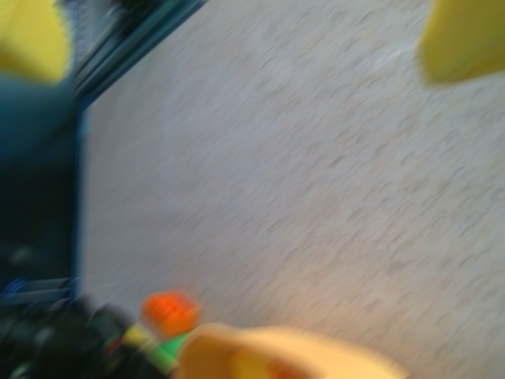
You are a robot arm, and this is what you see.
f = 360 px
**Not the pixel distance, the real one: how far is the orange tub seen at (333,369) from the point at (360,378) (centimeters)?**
1.4 centimeters.

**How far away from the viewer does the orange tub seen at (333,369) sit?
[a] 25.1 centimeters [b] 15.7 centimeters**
[b] 15.7 centimeters

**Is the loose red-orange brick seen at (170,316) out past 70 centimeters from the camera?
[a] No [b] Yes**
[a] No

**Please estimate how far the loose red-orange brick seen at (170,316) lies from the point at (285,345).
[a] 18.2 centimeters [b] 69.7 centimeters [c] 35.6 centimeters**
[a] 18.2 centimeters

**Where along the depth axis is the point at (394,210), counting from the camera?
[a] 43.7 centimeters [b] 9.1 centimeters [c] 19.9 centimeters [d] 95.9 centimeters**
[c] 19.9 centimeters

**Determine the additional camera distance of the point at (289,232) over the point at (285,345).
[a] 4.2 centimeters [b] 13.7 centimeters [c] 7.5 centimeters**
[c] 7.5 centimeters

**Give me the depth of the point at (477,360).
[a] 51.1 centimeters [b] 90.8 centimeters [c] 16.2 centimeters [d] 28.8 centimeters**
[c] 16.2 centimeters

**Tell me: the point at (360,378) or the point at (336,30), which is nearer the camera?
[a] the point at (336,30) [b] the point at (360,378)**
[b] the point at (360,378)

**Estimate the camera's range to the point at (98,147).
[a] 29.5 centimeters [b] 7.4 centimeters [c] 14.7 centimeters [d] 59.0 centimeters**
[d] 59.0 centimeters

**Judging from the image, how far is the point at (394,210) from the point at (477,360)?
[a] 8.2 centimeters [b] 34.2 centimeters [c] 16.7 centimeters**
[a] 8.2 centimeters

